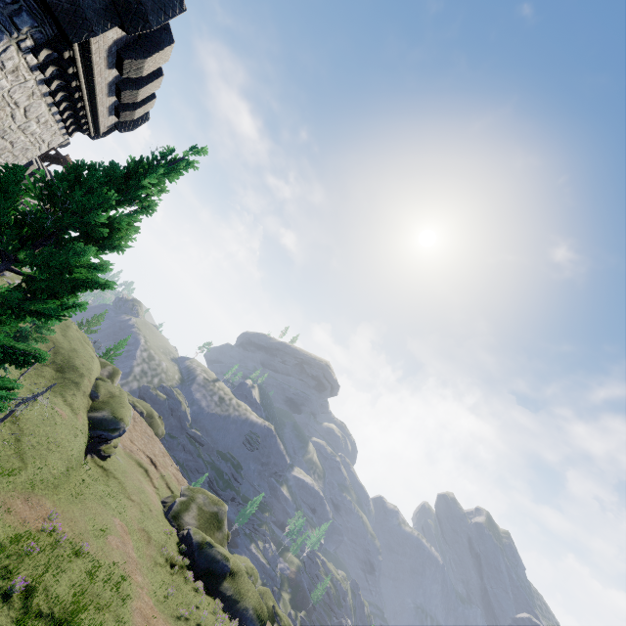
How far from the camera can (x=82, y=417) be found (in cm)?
3347

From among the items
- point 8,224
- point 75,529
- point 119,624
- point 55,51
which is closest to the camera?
point 8,224

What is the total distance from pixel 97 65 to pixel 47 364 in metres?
38.4

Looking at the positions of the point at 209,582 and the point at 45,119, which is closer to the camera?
the point at 45,119

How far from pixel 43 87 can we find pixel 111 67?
7.00 ft

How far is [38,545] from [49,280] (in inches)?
810

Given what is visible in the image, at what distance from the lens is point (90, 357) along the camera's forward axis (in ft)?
148

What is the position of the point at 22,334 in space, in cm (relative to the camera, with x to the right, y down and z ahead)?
(-2034, 147, 2195)

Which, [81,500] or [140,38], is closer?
[140,38]

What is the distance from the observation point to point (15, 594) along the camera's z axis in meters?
14.1

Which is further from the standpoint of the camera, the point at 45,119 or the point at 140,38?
the point at 45,119

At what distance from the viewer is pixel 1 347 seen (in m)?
6.91

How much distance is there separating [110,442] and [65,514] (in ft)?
58.4

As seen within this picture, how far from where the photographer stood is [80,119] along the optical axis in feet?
43.3

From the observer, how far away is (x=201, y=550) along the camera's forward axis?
3089 cm

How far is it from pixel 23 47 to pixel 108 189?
5.12 m

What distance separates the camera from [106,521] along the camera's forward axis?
82.8 ft

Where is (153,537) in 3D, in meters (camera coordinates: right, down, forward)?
(-15.11, 21.21, 29.58)

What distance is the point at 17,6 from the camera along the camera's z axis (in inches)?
282

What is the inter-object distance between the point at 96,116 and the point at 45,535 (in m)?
23.3

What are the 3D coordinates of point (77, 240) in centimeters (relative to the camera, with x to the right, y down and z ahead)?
(-497, -154, 661)

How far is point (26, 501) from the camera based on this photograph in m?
19.4

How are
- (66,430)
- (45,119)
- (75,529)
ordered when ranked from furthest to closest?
1. (66,430)
2. (75,529)
3. (45,119)
